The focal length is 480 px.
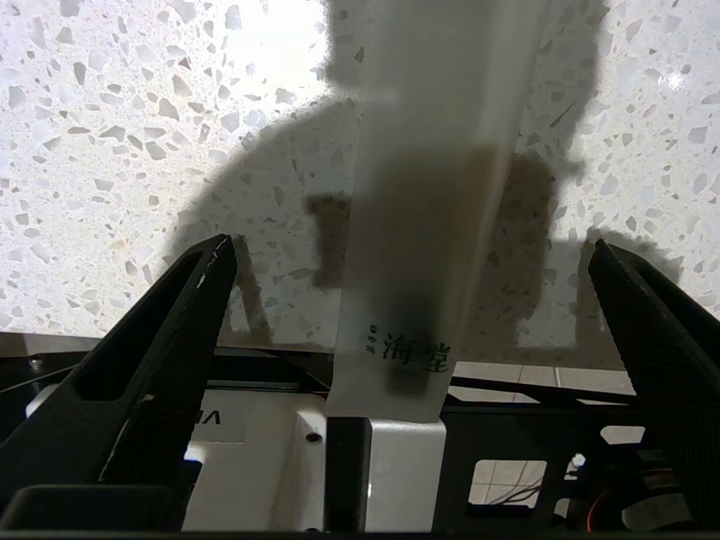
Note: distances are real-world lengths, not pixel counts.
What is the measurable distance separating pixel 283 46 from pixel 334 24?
0.50 inches

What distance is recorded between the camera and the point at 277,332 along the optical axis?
0.15 m

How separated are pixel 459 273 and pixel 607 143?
0.167 feet

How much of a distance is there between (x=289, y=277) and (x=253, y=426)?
0.21m

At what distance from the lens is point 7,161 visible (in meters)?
0.13

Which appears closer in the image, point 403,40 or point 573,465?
point 403,40

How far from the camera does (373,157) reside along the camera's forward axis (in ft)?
0.40

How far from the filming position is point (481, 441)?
0.34 meters

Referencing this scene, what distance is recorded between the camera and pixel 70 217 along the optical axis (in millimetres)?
132

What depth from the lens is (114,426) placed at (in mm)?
70

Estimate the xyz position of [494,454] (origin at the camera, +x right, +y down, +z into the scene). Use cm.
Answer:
(9.7, 13.4, 34.4)

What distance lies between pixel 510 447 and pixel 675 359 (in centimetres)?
28.4

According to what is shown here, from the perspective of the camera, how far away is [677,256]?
0.14 m

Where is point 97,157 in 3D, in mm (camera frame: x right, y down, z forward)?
(-67, -28, 125)

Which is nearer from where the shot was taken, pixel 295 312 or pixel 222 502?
pixel 295 312

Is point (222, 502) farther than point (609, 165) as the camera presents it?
Yes

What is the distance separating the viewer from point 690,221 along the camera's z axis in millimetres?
131

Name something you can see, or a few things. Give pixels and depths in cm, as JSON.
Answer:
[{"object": "speckled counter", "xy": [49, 150], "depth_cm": 12.4}]
